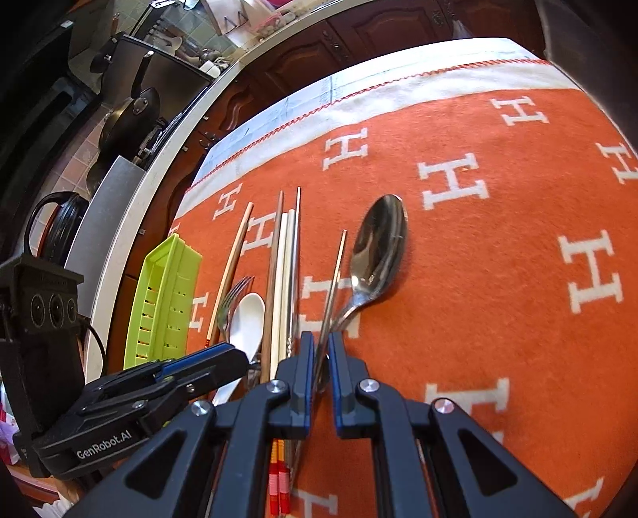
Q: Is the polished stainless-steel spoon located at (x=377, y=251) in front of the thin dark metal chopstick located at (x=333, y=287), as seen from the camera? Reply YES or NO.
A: YES
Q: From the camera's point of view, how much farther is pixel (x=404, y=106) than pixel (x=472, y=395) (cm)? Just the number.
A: 9.5
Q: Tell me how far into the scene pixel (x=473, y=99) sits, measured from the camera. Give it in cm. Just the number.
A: 14.8
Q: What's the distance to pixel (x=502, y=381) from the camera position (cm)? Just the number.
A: 8.8
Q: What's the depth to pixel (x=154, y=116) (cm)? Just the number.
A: 52.2
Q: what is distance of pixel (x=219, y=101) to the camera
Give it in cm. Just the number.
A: 55.5
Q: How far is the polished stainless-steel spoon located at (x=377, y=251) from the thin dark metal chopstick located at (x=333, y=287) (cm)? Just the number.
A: 4.1
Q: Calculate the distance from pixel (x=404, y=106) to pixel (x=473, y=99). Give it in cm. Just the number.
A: 7.2
